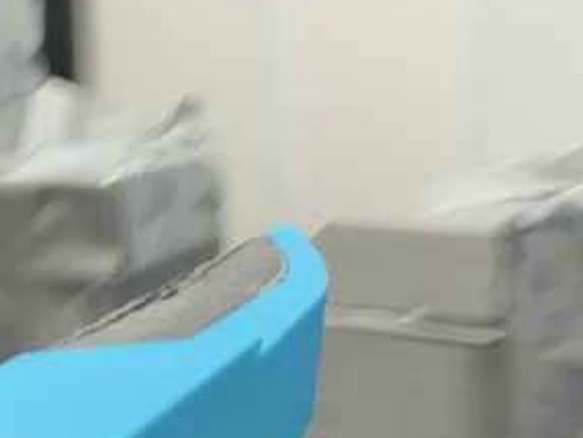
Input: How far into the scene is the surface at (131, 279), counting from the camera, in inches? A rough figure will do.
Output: About 14 inches.
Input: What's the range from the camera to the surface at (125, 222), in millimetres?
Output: That's 339 millimetres.
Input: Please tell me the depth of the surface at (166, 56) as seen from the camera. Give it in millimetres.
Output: It's about 1188 millimetres away.
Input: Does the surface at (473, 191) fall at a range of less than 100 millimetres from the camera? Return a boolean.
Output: False
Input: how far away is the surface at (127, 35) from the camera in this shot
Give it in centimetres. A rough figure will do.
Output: Close to 120 centimetres.
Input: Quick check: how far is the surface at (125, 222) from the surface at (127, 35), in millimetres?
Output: Just about 916 millimetres.
